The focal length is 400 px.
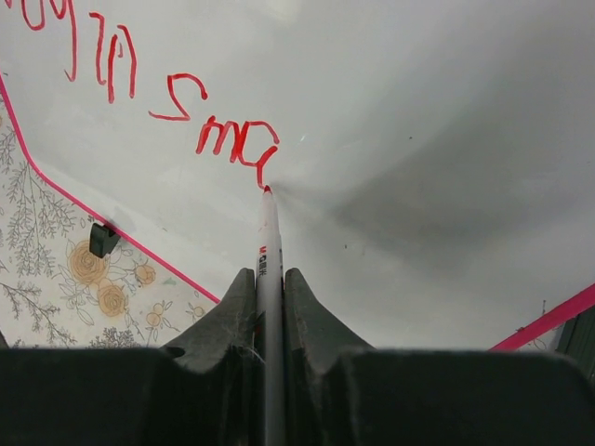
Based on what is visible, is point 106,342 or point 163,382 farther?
point 106,342

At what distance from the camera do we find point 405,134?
145 millimetres

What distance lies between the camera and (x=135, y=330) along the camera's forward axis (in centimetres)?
33.6

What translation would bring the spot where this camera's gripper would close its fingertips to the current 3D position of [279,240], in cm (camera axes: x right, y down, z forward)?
(0.3, -1.3, 0.8)

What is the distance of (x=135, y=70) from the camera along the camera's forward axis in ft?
0.633

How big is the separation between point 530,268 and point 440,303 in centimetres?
4.4

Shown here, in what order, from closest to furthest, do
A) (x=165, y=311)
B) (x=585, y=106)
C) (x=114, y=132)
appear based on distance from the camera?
(x=585, y=106), (x=114, y=132), (x=165, y=311)

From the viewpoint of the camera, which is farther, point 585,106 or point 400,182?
point 400,182

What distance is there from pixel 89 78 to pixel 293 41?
0.437ft

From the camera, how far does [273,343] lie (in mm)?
103

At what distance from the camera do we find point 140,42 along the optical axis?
0.591ft

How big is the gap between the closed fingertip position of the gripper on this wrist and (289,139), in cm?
6.1

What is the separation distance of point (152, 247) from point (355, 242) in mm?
178

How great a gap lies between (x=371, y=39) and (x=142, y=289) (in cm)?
28.4

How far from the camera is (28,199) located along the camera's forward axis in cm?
35.9

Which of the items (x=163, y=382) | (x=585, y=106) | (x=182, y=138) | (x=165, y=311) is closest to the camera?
(x=163, y=382)

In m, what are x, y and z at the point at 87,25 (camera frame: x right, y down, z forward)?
(-0.103, -0.097, 0.190)

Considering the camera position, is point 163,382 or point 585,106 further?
point 585,106

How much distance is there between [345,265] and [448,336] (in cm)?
5.9

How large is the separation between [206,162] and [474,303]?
0.469ft

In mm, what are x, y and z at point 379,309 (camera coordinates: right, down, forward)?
(42, 45, 210)

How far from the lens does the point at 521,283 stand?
159 millimetres

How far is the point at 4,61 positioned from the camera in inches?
9.68

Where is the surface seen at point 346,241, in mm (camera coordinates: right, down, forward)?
(23, 9, 191)

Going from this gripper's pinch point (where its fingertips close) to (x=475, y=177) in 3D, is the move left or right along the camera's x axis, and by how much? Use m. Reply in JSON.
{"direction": "right", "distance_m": 0.071}

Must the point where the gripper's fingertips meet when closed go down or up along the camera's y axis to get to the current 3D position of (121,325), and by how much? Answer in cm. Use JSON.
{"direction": "down", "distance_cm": 6.9}

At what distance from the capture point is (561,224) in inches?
5.40
